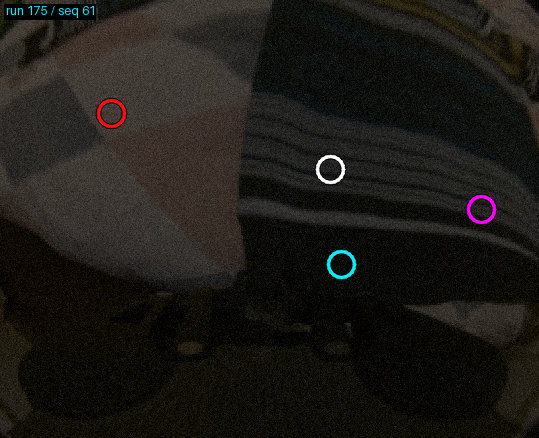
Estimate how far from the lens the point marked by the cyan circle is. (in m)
0.163 m
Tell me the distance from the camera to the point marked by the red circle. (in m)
0.164 m
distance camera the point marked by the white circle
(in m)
0.168 m
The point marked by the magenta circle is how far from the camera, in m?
0.173 m
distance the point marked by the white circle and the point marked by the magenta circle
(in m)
0.163 m
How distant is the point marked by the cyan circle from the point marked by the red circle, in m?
0.213 m
